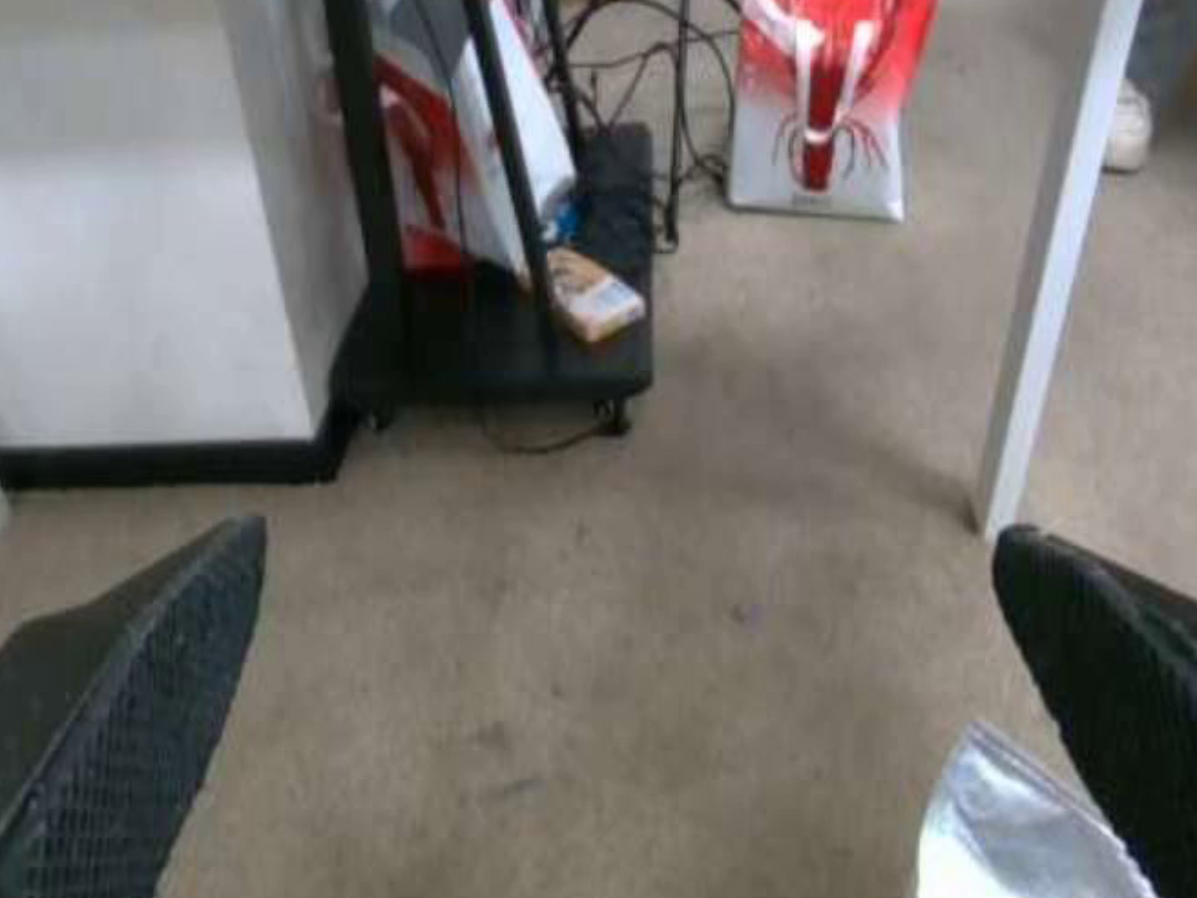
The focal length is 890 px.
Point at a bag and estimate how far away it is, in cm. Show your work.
Pixel: (836, 24)
Edge pixels: (740, 75), (909, 88)
Size in pixels = sqrt((909 - 740)**2 + (88 - 75)**2) = 169 px
Real size ~ 25.7 cm
Distance = focal length * real size / size in pixels = 890 * 25.7 / 169 = 135.3 cm
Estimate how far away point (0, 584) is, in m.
1.043
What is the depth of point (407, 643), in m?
0.929
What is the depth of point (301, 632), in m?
0.948
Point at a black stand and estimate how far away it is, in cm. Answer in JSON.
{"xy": [477, 340], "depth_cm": 116.3}
